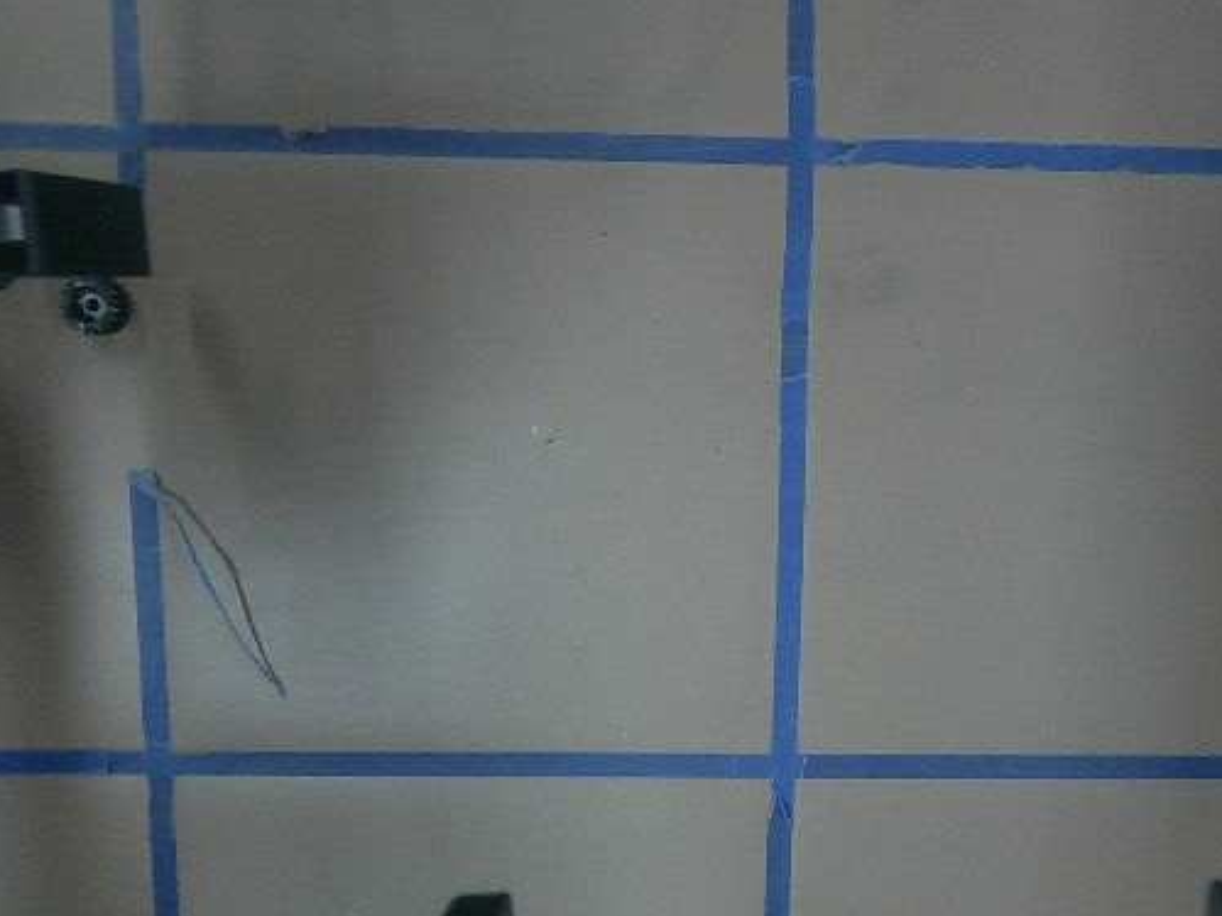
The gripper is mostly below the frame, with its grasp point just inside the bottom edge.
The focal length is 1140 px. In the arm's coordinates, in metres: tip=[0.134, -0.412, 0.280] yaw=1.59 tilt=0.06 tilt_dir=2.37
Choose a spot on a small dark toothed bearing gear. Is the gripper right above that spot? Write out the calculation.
Small dark toothed bearing gear: pixel (96, 307)
Going straight down, the gripper lands at: (772, 598)
Gap right in the picture ≈ -0.246 m
Gap up in the picture ≈ 0.117 m
Picture right, in the arm's axes = (cos(yaw), sin(yaw)) = (cos(1.59), sin(1.59)) = (-0.019, 1.000)
Picture up, in the arm's axes = (-sin(yaw), cos(yaw)) = (-1.000, -0.019)
Move = gap right × picture right + gap up × picture up = -0.246 × (-0.019, 1.000) + 0.117 × (-1.000, -0.019) = (-0.112, -0.248) m
Goal = tip + move = (0.134, -0.412) + (-0.112, -0.248) = (0.022, -0.660) m
Distance to move = √((-0.112)² + (-0.248)²) = 0.272 m
Lined up (within 0.02 m)? 0.272 ≥ 0.02, so no
